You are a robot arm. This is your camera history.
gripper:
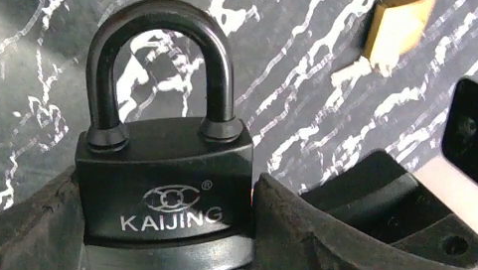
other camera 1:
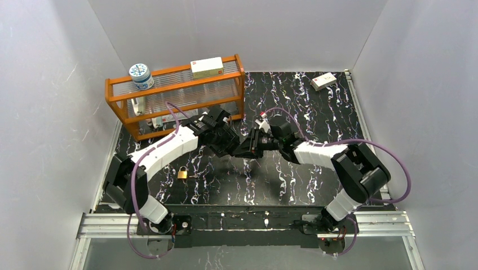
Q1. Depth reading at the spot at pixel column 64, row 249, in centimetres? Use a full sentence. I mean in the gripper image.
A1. The camera is separated from the spot at pixel column 64, row 249 by 11.4 cm.

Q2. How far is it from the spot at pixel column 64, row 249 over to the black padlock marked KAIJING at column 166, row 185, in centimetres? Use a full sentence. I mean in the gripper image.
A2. distance from the spot at pixel column 64, row 249 to the black padlock marked KAIJING at column 166, row 185 is roughly 3.4 cm

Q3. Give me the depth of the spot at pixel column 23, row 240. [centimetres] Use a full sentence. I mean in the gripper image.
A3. The spot at pixel column 23, row 240 is at a depth of 8.3 cm.

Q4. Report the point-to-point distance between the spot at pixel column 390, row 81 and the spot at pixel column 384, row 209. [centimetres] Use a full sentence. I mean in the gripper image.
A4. The straight-line distance between the spot at pixel column 390, row 81 and the spot at pixel column 384, row 209 is 26.1 cm.

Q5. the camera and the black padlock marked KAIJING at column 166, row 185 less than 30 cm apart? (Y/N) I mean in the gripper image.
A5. Y

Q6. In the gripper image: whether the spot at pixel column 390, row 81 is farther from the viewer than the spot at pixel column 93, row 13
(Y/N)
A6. Y

